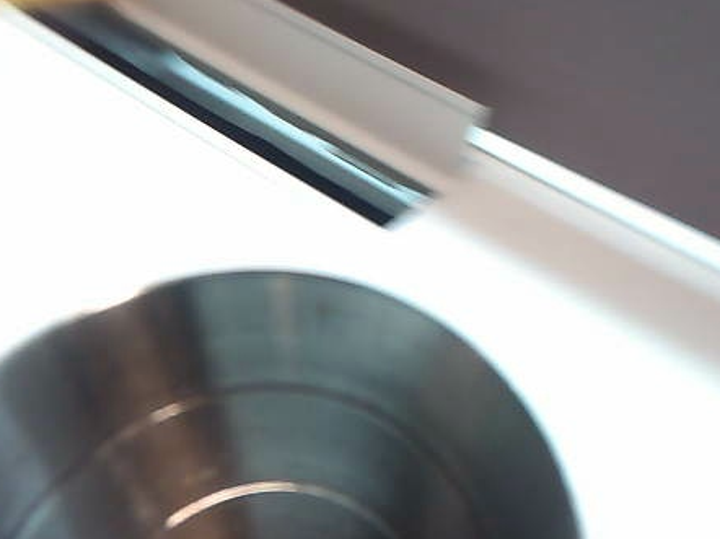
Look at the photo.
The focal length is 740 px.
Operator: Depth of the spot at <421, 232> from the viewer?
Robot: 0.46 m.
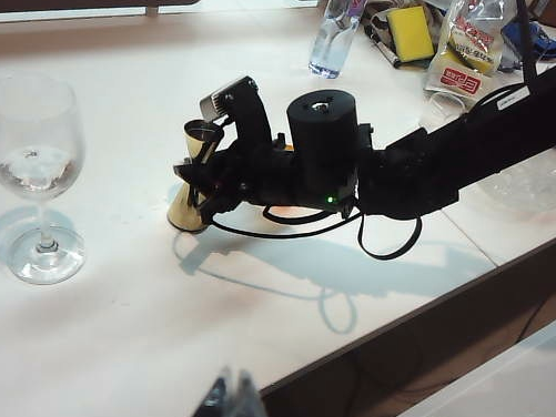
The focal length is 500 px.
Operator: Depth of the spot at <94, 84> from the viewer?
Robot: 0.75 m.
